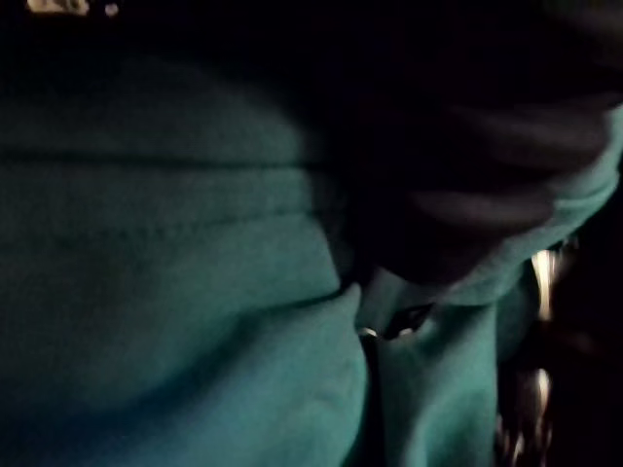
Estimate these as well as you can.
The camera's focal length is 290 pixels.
i need the depth for the spot at <565, 215> 107 mm.
How far away from the viewer does the spot at <181, 426> sit? 80 mm.
what depth is the spot at <175, 311> at 85 mm.
